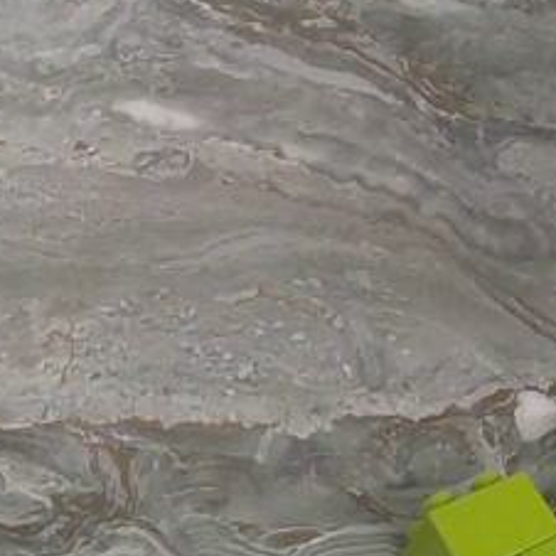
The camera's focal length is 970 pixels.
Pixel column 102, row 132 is 0.0 centimetres above the table.
